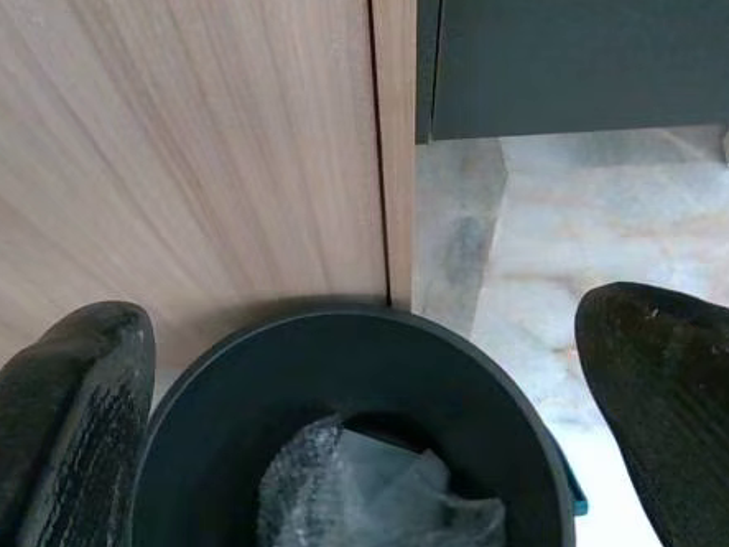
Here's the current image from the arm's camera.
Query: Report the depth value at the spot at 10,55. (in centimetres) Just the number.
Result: 22.6
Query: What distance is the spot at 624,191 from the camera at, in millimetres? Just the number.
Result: 820
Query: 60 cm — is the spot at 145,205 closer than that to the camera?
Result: Yes.
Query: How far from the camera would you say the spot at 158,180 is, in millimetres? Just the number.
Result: 306
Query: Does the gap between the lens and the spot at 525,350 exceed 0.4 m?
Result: Yes.
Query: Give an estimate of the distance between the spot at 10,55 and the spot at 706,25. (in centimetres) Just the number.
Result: 41.8
